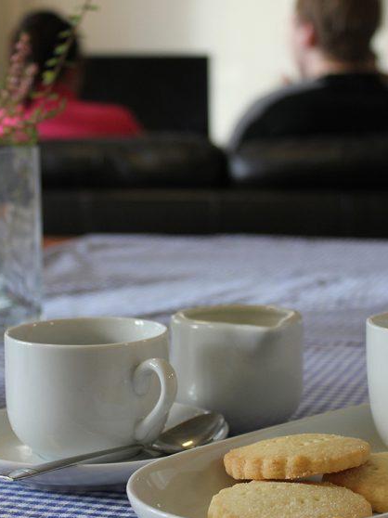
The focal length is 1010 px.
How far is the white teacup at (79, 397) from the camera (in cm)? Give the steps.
Edge pixels: (4, 387), (177, 387)
Physical size: about 8.9 cm
Size in pixels = 177 - 4 = 173 px
Distance from the camera = focal length * physical size / size in pixels = 1010 * 8.9 / 173 = 52.0 cm
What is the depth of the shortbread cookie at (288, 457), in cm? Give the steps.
Edge pixels: (223, 467), (370, 446)
Physical size: about 6.6 cm
Size in pixels = sqrt((370 - 223)^2 + (467 - 446)^2) = 148 px
Distance from the camera = focal length * physical size / size in pixels = 1010 * 6.6 / 148 = 45.0 cm
